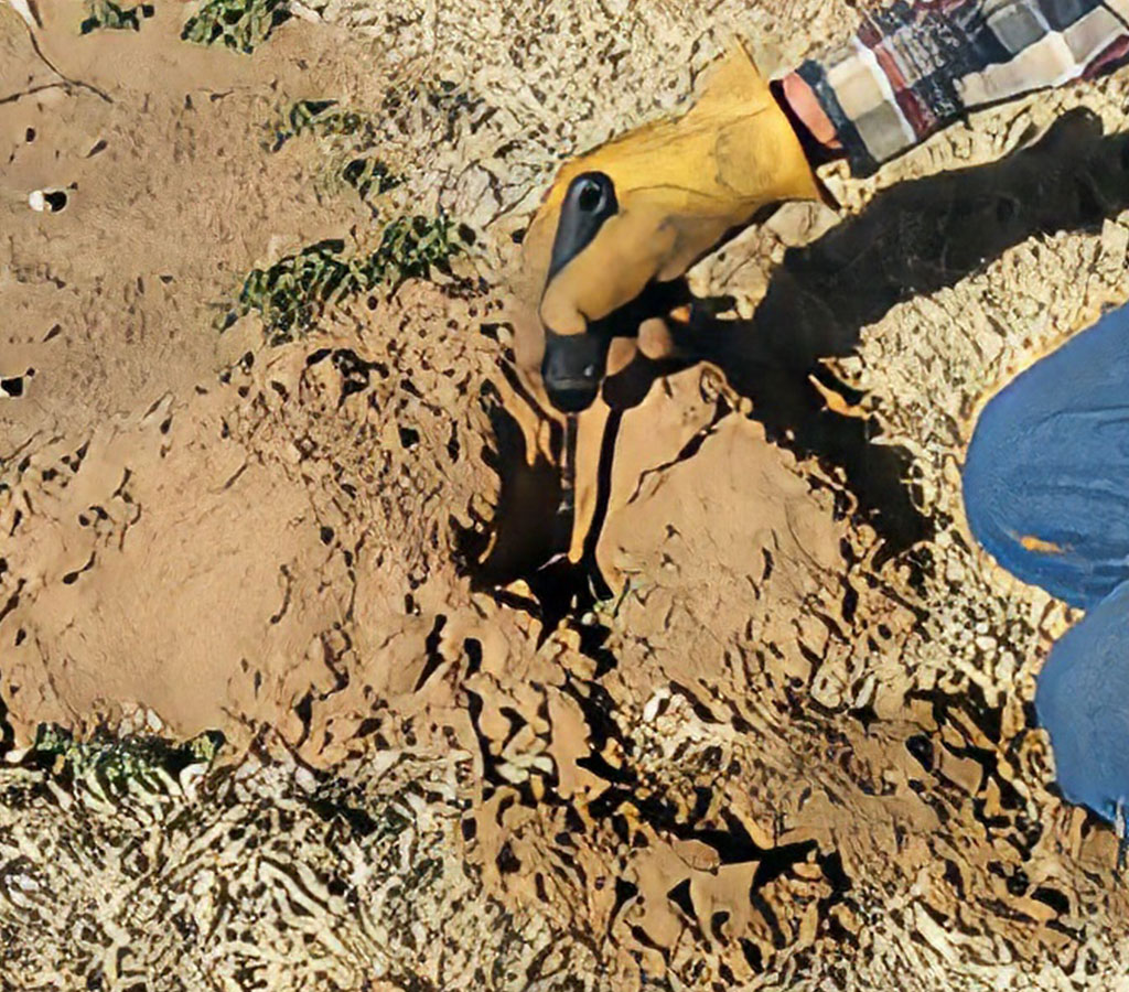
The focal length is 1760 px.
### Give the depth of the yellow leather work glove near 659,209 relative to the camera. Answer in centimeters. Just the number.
91.0

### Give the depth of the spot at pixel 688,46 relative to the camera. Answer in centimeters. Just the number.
92.7

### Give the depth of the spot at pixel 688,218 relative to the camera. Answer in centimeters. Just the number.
91.2

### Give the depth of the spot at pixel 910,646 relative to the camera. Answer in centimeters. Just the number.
90.3

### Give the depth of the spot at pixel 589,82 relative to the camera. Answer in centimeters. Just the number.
93.2

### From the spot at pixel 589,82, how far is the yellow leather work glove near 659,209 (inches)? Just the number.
3.3

